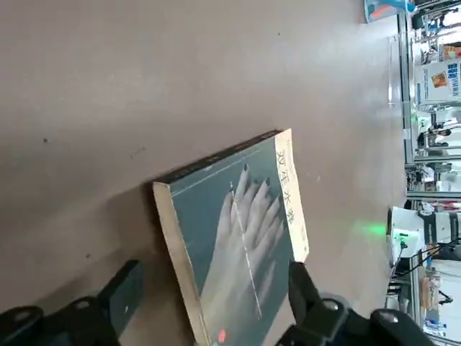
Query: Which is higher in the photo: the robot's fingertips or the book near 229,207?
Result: The book near 229,207 is higher in the photo.
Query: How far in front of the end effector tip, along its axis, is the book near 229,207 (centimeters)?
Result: 5.8 centimeters in the pointing direction.
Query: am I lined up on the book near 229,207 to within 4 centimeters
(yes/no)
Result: Yes
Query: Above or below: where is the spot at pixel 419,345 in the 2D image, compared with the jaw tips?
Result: In the 2D image, the spot at pixel 419,345 is below the jaw tips.
